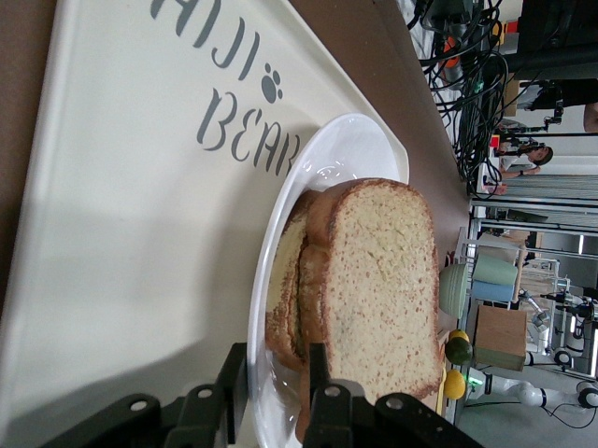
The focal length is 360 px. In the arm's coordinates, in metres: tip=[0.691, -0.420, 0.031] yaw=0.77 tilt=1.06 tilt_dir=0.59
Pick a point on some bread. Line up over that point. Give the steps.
Bread: pixel (283, 324)
Spot straight below the gripper: (264, 359)
Offset right in the image: about 0.012 m
Offset up in the image: about 0.014 m
Image right, in the arm's axes = (cos(yaw), sin(yaw)) = (cos(0.77), sin(0.77)) = (0.718, 0.696)
Image up, in the arm's axes = (-sin(yaw), cos(yaw)) = (-0.696, 0.718)
Move = offset right * image right + offset up * image up = 0.012 * (0.718, 0.696) + 0.014 * (-0.696, 0.718) = (-0.001, 0.018) m
Goal = tip + move = (0.691, -0.420) + (-0.001, 0.018) = (0.690, -0.402) m
Distance to move = sqrt((-0.001)^2 + 0.018^2) = 0.018 m
Lined up already (within 0.02 m)? 0.018 < 0.02, so yes
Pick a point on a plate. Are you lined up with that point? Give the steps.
Plate: pixel (349, 148)
Spot straight below the gripper: (264, 359)
Offset right in the image: about 0.100 m
Offset up in the image: about 0.093 m
Image right, in the arm's axes = (cos(yaw), sin(yaw)) = (cos(0.77), sin(0.77)) = (0.718, 0.696)
Image up, in the arm's axes = (-sin(yaw), cos(yaw)) = (-0.696, 0.718)
Move = offset right * image right + offset up * image up = 0.100 * (0.718, 0.696) + 0.093 * (-0.696, 0.718) = (0.007, 0.136) m
Goal = tip + move = (0.691, -0.420) + (0.007, 0.136) = (0.698, -0.284) m
Distance to move = sqrt(0.007^2 + 0.136^2) = 0.136 m
Lined up (within 0.02 m)? 0.136 >= 0.02, so no
